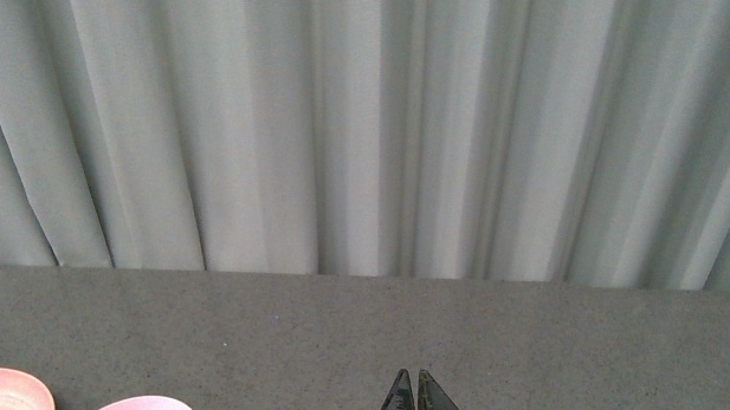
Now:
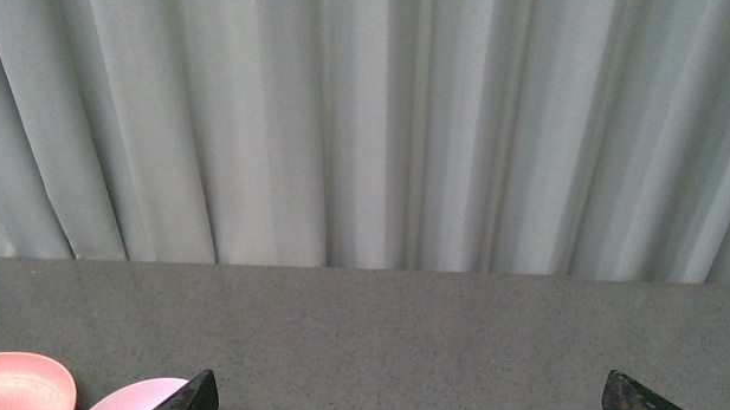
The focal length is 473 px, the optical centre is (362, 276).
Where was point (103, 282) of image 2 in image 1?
[87, 291]
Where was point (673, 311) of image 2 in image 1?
[672, 319]
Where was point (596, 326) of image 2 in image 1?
[595, 336]
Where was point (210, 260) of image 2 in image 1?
[198, 267]
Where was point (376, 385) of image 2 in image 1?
[370, 400]
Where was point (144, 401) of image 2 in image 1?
out of view
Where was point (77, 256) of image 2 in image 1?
[60, 264]
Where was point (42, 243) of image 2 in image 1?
[24, 250]
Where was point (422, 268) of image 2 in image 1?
[417, 275]
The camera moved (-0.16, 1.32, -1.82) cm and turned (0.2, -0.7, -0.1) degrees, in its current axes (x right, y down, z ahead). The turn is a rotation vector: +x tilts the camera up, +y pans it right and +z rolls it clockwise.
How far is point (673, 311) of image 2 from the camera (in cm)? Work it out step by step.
Same point in image 1: (672, 319)
Lens distortion: small
Corrected for the turn = (672, 319) rotated by (-0.2, 0.7, 0.1) degrees = (680, 322)
Shift in y = 322 - 311 = 11 px
Pixels from centre = 322 - 276 = 46 px
Depth = (focal length × move down - pixels from centre × move ahead) / shift = (473 × 1.32 - 46 × (-1.82)) / 11 = (624.36 - (-83.72)) / 11 = 708.08 / 11 = 64.4 cm
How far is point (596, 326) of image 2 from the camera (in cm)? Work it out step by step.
Same point in image 1: (595, 336)
Lens distortion: small
Corrected for the turn = (595, 336) rotated by (-0.2, 0.7, 0.1) degrees = (602, 338)
Shift in y = 338 - 326 = 12 px
Pixels from centre = 338 - 276 = 62 px
Depth = (focal length × move down - pixels from centre × move ahead) / shift = (473 × 1.32 - 62 × (-1.82)) / 12 = (624.36 - (-112.84)) / 12 = 737.2 / 12 = 61.4 cm
